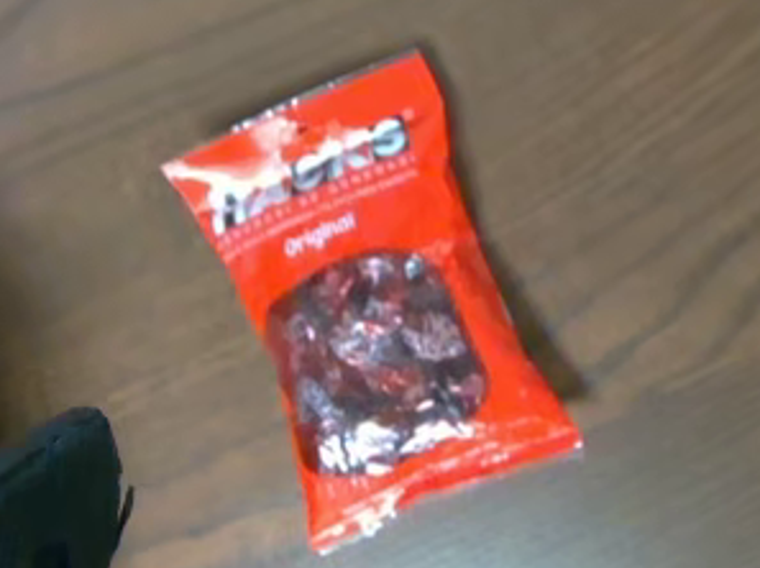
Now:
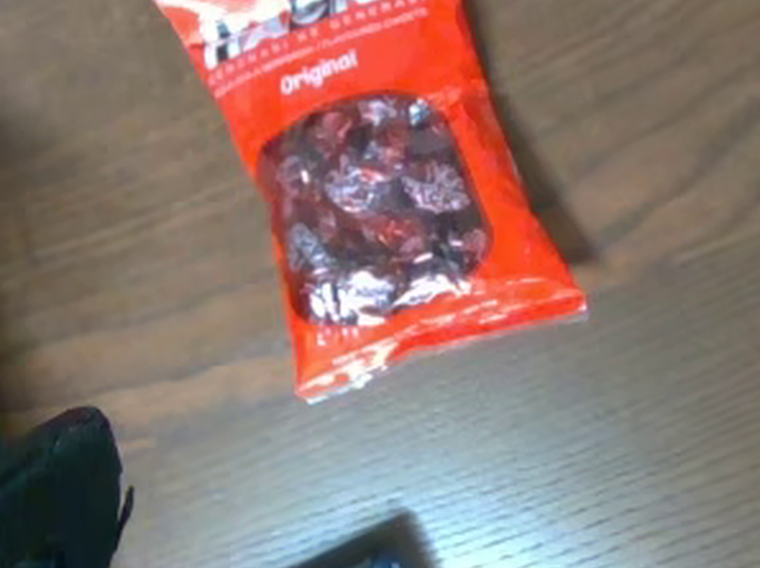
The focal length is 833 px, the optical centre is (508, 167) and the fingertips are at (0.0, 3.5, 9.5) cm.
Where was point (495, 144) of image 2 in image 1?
[486, 291]
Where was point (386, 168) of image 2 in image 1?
[386, 321]
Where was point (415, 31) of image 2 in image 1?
[407, 191]
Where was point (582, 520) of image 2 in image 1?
out of view
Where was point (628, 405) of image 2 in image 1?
[630, 537]
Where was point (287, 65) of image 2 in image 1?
[291, 228]
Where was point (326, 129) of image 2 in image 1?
[328, 287]
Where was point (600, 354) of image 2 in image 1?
[599, 488]
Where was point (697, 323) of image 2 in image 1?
[691, 451]
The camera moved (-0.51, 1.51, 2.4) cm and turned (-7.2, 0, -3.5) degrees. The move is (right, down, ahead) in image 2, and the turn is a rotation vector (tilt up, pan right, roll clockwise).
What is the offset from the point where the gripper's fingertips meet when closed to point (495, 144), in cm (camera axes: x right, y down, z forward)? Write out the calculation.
Same point in image 1: (486, 291)
Lens distortion: small
Corrected for the turn = (486, 291) rotated by (7.2, 0, 3.5) degrees = (482, 184)
Disparity in y = 184 - 144 = 40 px
Pixels from centre = 184 - 167 = 17 px
Depth = (focal length · move down - pixels from centre · move ahead) / disparity = (833 · 1.51 - 17 · 2.4) / 40 = (1257.83 - 40.8) / 40 = 1217.03 / 40 = 30.4 cm
Right of the camera = (x - centre x) · depth / focal length = (495 - 508) · 30.4 / 833 = -0.5 cm
Down from the camera = (y - centre y) · depth / focal length = (144 - 167) · 30.4 / 833 = -0.8 cm
Offset = (right, down, depth) - fingertips = (-0.5, -0.8, 30.4) - (0.0, 3.5, 9.5) = (-0.5, -4.3, 20.9) cm
Between the fingers? no
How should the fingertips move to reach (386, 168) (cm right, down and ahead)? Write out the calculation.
Same point in image 1: (386, 321)
Lens distortion: small
Corrected for the turn = (386, 321) rotated by (7.2, 0, 3.5) degrees = (382, 207)
Disparity in y = 207 - 168 = 39 px
Pixels from centre = 207 - 167 = 40 px
Depth = (focal length · move down - pixels from centre · move ahead) / disparity = (833 · 1.51 - 40 · 2.4) / 39 = (1257.83 - 96) / 39 = 1161.83 / 39 = 29.8 cm
Right of the camera = (x - centre x) · depth / focal length = (386 - 508) · 29.8 / 833 = -4.4 cm
Down from the camera = (y - centre y) · depth / focal length = (168 - 167) · 29.8 / 833 = 0.0 cm
Offset = (right, down, depth) - fingertips = (-4.4, 0.0, 29.8) - (0.0, 3.5, 9.5) = (-4.4, -3.5, 20.3) cm
Between the fingers? no
